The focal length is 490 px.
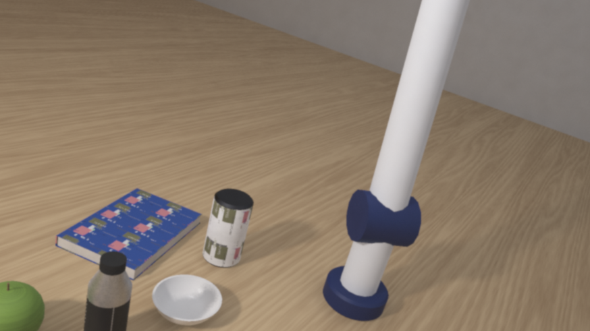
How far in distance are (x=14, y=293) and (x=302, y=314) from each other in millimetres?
402

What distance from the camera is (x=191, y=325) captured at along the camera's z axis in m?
0.69

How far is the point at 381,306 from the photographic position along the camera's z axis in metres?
0.79

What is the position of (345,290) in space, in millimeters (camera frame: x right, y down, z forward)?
(83, 204, 797)

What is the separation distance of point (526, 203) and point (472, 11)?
1.58 meters

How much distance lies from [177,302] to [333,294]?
0.25m

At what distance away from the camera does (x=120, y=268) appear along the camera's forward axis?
22.60 inches

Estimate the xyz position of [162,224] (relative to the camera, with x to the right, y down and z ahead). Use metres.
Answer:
(-0.234, 0.105, 0.864)

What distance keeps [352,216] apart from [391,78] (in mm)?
2139

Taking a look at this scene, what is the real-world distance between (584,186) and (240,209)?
1.52 metres

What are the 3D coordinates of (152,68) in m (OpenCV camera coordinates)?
(-0.521, -0.357, 1.798)

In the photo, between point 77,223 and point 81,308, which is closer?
point 81,308

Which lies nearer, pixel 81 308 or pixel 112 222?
pixel 81 308

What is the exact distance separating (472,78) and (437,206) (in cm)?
171.4

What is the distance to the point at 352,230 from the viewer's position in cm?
76.5

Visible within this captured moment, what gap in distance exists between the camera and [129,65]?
175.8 centimetres

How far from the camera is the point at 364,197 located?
741 millimetres

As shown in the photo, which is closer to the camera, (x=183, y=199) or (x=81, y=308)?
(x=81, y=308)

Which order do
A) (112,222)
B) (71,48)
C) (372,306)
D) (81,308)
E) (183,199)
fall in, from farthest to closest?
1. (71,48)
2. (183,199)
3. (112,222)
4. (372,306)
5. (81,308)

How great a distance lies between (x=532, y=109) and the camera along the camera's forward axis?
2631mm

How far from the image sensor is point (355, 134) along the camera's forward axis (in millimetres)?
1675

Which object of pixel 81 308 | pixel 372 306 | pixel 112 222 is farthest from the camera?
pixel 112 222

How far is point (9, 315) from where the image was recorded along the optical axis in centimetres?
55.4
